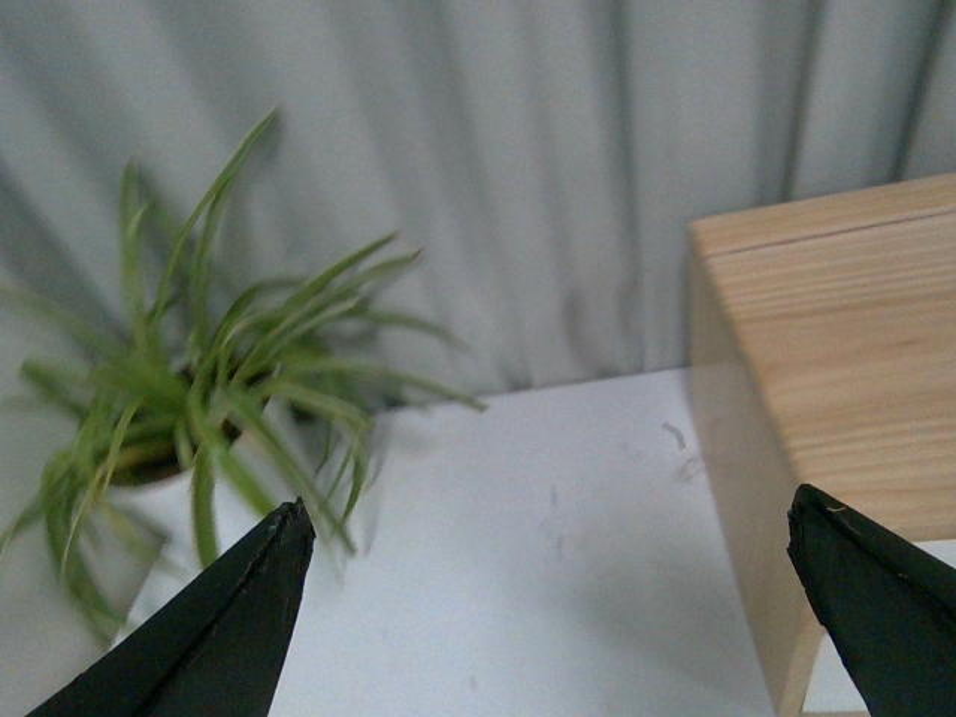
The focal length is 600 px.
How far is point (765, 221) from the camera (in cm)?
39.3
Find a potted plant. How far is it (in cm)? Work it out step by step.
Pixel: (160, 402)
Edges: (126, 169), (250, 506)
Apparent span = sqrt((250 - 126)^2 + (506 - 169)^2) = 359 px
True span ≈ 28.0 cm
Distance from the camera = focal length * true span / apparent span = 600 * 28.0 / 359 = 46.8 cm
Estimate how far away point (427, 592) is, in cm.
47.9
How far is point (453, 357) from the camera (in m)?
0.59
